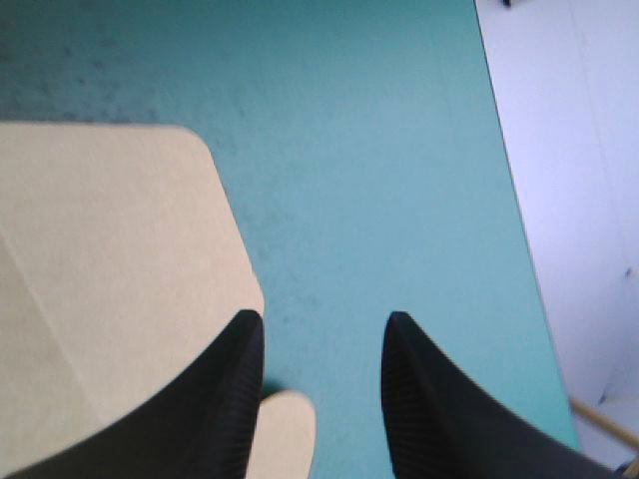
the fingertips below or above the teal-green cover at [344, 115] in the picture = below
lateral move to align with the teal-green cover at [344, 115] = right: 1.5 centimetres
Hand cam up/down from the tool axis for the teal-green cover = up
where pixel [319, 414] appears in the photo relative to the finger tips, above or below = below
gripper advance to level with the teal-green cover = 21.1 centimetres
